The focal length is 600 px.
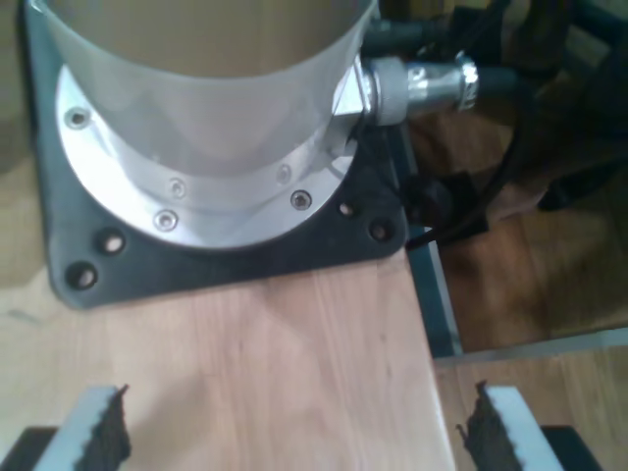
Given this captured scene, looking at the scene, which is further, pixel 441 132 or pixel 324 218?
pixel 441 132

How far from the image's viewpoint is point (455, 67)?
0.235m

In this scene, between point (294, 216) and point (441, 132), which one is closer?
point (294, 216)

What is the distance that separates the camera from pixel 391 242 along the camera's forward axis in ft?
0.831

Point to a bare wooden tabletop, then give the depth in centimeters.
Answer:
[294, 353], 24.2 centimeters

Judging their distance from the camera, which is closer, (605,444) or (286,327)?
(286,327)

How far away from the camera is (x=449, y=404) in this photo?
97.5cm

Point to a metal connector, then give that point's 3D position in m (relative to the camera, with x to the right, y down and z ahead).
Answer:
(417, 86), at (0.039, -0.058, 0.227)

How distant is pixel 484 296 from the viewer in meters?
1.018

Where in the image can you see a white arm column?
(206, 78)

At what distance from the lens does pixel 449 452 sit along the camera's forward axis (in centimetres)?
24.4

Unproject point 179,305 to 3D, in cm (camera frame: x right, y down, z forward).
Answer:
(-5.4, 2.6, 24.0)

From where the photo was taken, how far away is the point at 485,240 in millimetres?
1039

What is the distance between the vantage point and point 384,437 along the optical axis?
0.241 meters

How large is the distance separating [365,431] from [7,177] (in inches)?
6.90

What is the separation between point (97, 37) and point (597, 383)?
106.3 cm

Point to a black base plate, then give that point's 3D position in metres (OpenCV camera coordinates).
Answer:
(235, 260), at (-0.032, 0.008, 0.242)

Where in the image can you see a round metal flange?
(128, 186)

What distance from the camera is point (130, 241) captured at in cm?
23.7

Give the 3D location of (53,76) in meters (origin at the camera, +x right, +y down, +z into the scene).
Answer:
(-0.107, -0.067, 0.247)

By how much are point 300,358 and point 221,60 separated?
0.143 meters

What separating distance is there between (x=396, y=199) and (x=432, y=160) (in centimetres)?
83.8
